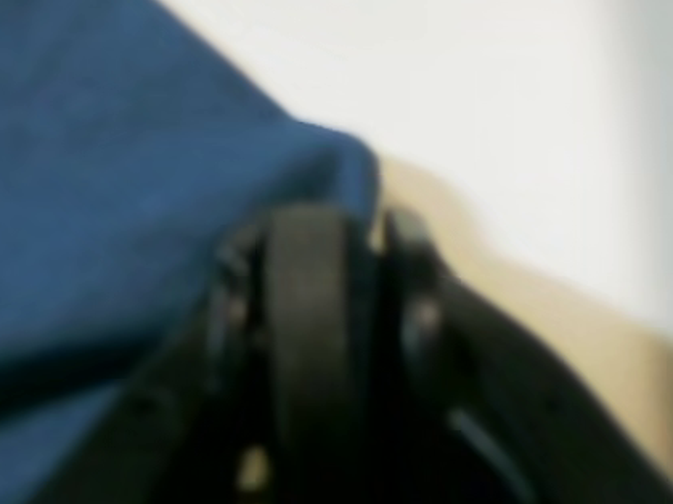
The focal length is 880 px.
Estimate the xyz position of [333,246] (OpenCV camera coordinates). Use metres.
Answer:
(0.000, 0.000, 0.101)

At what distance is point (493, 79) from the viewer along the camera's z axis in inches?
5.07

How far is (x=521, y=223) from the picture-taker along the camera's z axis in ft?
0.40

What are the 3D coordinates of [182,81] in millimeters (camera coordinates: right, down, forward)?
(-22, -25, 133)

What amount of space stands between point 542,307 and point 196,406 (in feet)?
0.18

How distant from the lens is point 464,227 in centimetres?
12.2

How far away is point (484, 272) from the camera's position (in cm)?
12.0

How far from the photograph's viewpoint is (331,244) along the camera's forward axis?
0.10 m

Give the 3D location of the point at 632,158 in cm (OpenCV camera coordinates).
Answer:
(4.1, -1.3, 12.2)

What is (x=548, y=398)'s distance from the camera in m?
0.08

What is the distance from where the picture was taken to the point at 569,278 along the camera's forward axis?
118 millimetres

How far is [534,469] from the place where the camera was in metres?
0.07

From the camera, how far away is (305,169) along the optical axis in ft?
0.41

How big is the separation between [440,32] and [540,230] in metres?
0.03

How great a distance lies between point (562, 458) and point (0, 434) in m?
0.08
